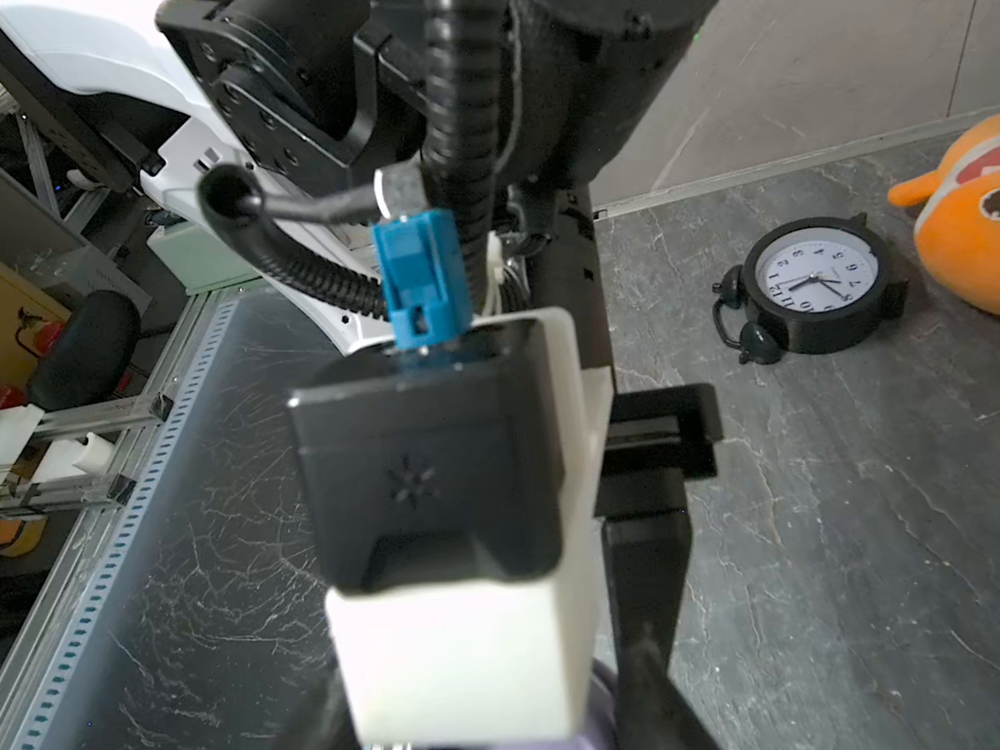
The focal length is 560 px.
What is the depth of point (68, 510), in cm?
71.4
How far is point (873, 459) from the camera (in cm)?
39.2
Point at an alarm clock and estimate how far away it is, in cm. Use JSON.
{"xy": [818, 289], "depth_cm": 44.3}
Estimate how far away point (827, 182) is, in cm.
53.7
